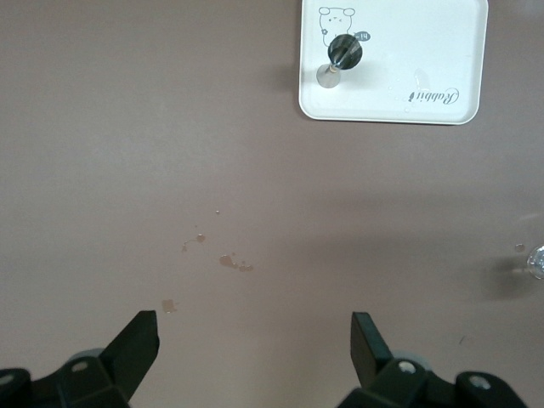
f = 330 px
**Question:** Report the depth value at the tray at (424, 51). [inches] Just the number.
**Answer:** 21.8

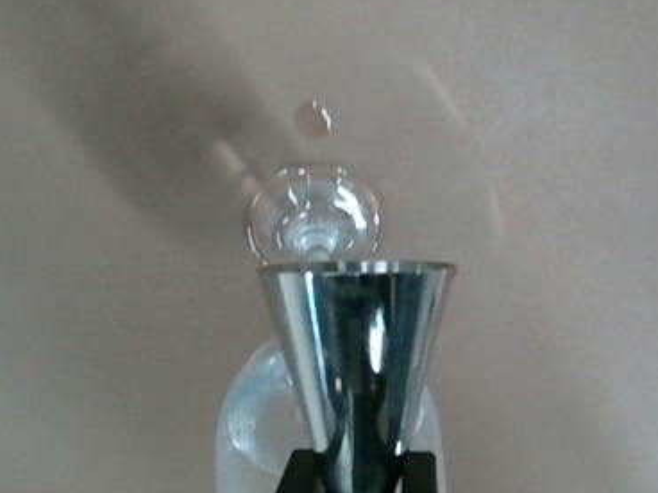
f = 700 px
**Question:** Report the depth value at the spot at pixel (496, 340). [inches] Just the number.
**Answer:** 16.1

